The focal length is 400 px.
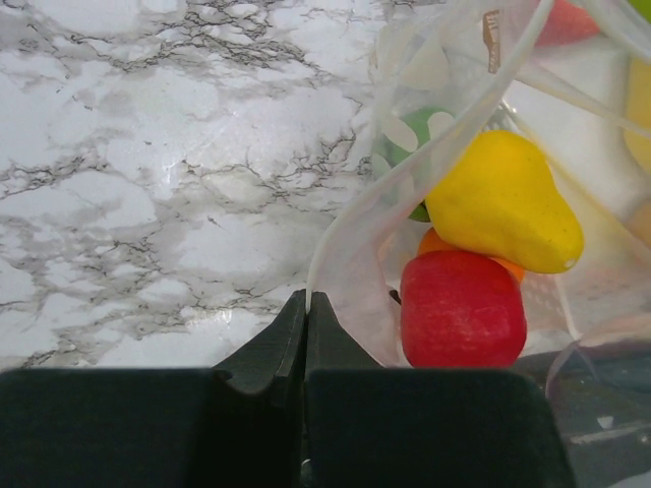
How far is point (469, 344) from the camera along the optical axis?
198 mm

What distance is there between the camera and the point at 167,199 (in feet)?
1.117

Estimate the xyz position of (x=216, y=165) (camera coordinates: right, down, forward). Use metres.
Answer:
(-0.096, -0.072, 0.339)

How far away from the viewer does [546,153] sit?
0.357 metres

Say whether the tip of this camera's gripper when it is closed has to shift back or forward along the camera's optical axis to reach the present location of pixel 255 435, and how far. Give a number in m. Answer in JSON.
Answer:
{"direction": "back", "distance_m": 0.098}

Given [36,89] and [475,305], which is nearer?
[475,305]

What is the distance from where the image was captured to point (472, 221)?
0.211m

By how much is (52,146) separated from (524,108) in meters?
0.406

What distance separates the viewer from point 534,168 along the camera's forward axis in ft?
0.676

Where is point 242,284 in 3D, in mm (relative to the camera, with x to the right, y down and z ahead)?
(-77, 31, 355)

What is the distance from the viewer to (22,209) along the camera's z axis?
1.092 feet

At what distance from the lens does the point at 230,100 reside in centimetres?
33.3

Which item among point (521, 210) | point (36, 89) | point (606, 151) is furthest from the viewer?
point (606, 151)

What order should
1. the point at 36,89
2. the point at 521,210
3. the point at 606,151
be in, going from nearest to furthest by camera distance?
1. the point at 521,210
2. the point at 36,89
3. the point at 606,151

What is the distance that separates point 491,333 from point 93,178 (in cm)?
32.8

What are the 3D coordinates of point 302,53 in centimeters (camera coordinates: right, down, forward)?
(-2.2, -16.4, 33.2)

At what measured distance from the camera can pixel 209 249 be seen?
1.143ft

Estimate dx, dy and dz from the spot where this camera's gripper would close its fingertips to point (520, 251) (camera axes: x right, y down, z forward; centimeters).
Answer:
(10.5, -1.7, 5.5)

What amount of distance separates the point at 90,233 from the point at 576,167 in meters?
0.436

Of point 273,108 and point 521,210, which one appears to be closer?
point 521,210

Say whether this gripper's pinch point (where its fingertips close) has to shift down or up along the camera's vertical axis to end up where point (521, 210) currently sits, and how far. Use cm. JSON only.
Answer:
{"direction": "up", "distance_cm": 3.8}

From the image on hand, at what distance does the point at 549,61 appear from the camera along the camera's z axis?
1.120 ft

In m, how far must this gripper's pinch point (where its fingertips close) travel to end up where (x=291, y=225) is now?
0.207

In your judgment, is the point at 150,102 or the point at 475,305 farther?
the point at 150,102

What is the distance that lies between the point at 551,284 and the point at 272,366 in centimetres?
36.8

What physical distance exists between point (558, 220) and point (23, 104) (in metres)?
0.398

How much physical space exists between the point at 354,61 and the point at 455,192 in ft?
0.604
